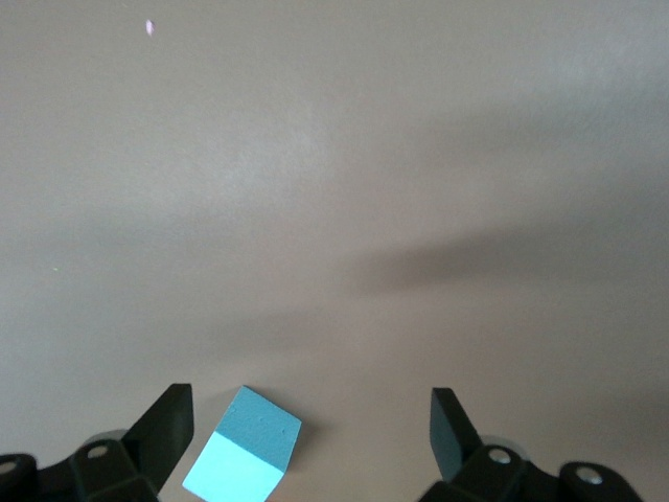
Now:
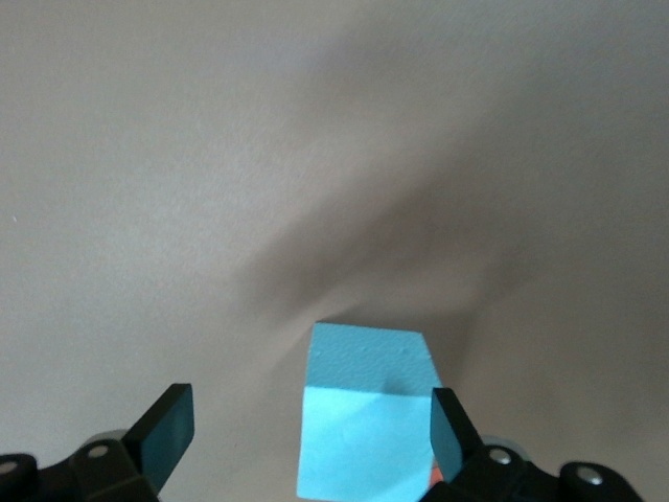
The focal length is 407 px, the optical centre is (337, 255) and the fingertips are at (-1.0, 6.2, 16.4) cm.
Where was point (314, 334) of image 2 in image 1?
[238, 394]
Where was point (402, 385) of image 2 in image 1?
[267, 454]
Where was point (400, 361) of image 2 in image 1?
[276, 437]
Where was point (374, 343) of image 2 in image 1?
[269, 417]
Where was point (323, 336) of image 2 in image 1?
[242, 398]
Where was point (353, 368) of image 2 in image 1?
[247, 430]
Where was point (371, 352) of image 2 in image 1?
[263, 423]
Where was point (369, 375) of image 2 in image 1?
[253, 439]
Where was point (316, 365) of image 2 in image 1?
[227, 419]
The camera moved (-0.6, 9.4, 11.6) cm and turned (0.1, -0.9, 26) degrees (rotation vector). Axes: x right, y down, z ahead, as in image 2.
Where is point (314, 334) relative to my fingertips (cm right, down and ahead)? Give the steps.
In image 1: (238, 394)
Lens distortion: small
Corrected for the turn = (238, 394) rotated by (-0.1, 0.9, -26) degrees = (315, 422)
Shift in y = 422 − 334 = 88 px
Pixels from centre = 422 − 255 = 167 px
Depth = (focal length × move down − pixels from centre × move ahead) / shift = (407 × 9.4 − 167 × 11.6) / 88 = (3825.8 − 1937.2) / 88 = 1888.6 / 88 = 21.5 cm
Right of the camera = (x − centre x) × depth / focal length = (314 − 337) × 21.5 / 407 = -1.2 cm
Down from the camera = (y − centre y) × depth / focal length = (334 − 255) × 21.5 / 407 = 4.2 cm
Offset = (right, down, depth) − fingertips = (-1.2, 4.2, 21.5) − (-1.0, 6.2, 16.4) = (-0.2, -2.0, 5.1) cm
If I closed now, would that point be between the fingertips? no
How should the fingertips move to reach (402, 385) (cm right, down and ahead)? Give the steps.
In image 1: (267, 454)
Lens distortion: small
Corrected for the turn = (267, 454) rotated by (-0.1, 0.9, -26) degrees = (368, 464)
Shift in y = 464 − 385 = 79 px
Pixels from centre = 464 − 255 = 209 px
Depth = (focal length × move down − pixels from centre × move ahead) / shift = (407 × 9.4 − 209 × 11.6) / 79 = (3825.8 − 2424.4) / 79 = 1401.4 / 79 = 17.7 cm
Right of the camera = (x − centre x) × depth / focal length = (402 − 337) × 17.7 / 407 = 2.8 cm
Down from the camera = (y − centre y) × depth / focal length = (385 − 255) × 17.7 / 407 = 5.7 cm
Offset = (right, down, depth) − fingertips = (2.8, 5.7, 17.7) − (-1.0, 6.2, 16.4) = (3.8, -0.5, 1.3) cm
If I closed now, would that point be between the fingertips? maybe
